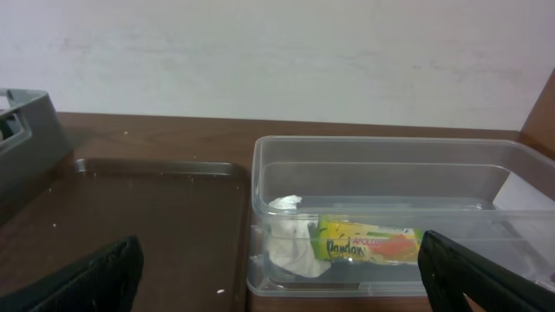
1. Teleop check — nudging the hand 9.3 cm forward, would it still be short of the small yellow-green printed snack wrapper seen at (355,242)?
Yes.
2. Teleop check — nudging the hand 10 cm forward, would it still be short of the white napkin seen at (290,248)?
Yes.
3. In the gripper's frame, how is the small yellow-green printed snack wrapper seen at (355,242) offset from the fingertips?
Move 8.5 cm right, 13.8 cm down and 16.3 cm forward.
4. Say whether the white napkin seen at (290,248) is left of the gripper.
No.
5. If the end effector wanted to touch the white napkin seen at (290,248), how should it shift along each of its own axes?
Using the gripper's own axes, the move from the fingertips to the white napkin seen at (290,248) is 1.4 cm right, 12.6 cm down and 14.1 cm forward.
